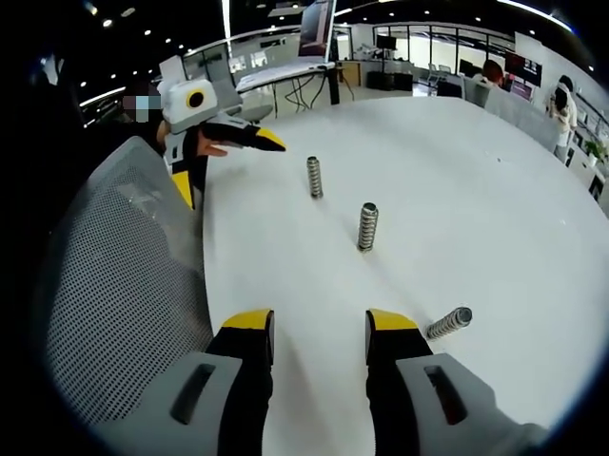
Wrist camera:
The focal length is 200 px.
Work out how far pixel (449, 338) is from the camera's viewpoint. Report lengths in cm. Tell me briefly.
It's 12.6 cm away.
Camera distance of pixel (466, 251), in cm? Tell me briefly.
I'd estimate 18.0 cm.
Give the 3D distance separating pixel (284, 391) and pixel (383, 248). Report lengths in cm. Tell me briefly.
It's about 16.8 cm.
